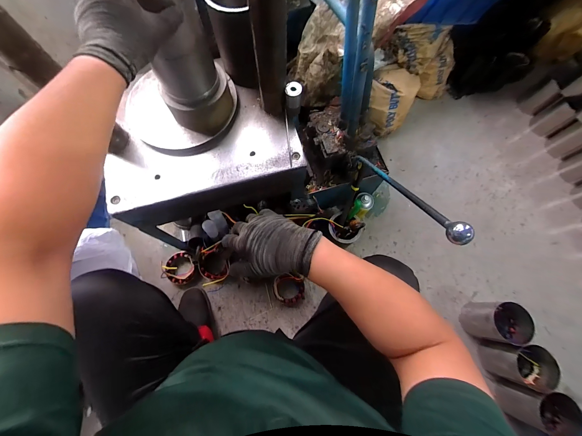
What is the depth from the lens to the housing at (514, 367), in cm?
77.8
